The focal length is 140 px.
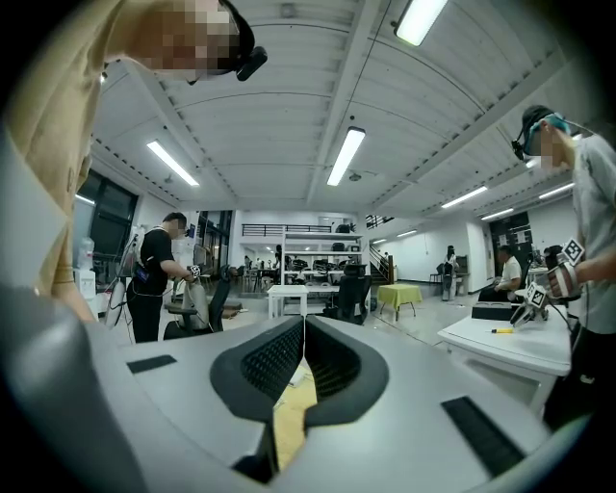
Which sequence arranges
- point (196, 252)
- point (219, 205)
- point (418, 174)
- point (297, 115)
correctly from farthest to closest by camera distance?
1. point (196, 252)
2. point (219, 205)
3. point (418, 174)
4. point (297, 115)

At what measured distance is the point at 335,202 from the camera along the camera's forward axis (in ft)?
13.246

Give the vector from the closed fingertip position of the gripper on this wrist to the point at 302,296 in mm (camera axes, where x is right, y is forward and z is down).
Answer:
(-50, 1993, 713)

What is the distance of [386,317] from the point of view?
9.262 ft

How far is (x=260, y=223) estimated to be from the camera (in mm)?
5326

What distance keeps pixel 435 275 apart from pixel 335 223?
439.6 centimetres

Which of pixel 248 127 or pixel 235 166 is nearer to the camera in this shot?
pixel 248 127

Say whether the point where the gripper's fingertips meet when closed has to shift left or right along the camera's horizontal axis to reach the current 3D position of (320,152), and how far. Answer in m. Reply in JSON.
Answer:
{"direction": "right", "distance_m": 0.206}

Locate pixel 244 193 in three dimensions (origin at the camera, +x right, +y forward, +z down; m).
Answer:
(-1.609, 3.538, -1.347)

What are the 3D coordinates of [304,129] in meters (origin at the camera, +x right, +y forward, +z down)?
(-0.027, 1.729, -1.605)

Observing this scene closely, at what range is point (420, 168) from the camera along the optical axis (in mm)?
2238

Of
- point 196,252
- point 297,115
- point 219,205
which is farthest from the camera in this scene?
point 196,252

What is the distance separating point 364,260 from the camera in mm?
3684

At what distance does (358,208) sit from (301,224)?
2.424 meters

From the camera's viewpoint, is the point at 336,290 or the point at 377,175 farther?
the point at 336,290

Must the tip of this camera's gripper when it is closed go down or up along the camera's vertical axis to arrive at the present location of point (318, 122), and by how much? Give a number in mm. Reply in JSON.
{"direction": "up", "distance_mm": 1678}

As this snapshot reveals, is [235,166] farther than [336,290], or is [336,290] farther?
[336,290]

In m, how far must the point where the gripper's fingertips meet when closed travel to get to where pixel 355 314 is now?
2.021

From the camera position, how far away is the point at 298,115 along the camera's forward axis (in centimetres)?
149.3

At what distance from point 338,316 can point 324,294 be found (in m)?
2.191

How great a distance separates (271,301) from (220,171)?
2.706m

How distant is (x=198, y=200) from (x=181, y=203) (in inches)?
26.59

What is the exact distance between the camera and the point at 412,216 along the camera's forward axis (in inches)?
165.29

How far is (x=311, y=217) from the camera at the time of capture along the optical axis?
5.815 m

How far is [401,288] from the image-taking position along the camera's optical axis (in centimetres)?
266.1

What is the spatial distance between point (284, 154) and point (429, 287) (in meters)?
6.397

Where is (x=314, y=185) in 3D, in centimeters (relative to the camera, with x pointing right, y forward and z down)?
(15.8, 287.6, -121.8)
